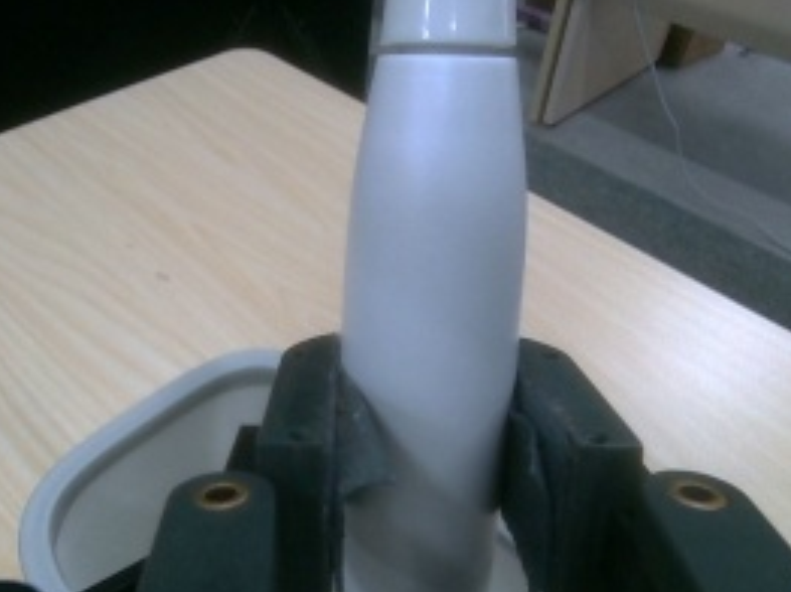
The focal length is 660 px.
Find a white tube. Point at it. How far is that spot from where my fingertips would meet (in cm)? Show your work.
Where the fingertips would meet: pixel (410, 382), depth ≈ 11.2 cm
White tube: pixel (436, 206), depth ≈ 8.1 cm
Forward = object depth - fingertip depth = 8.1 - 11.2 = -3.1 cm
Right of the fingertips ≈ 0.1 cm
Down from the fingertips ≈ -2.3 cm
Distance = √(forward² + right² + down²) = √((-3.1)² + 0.1² + (-2.3)²) = 3.9 cm
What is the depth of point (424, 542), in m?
0.09
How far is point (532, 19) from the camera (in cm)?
200.6
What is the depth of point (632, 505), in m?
0.07
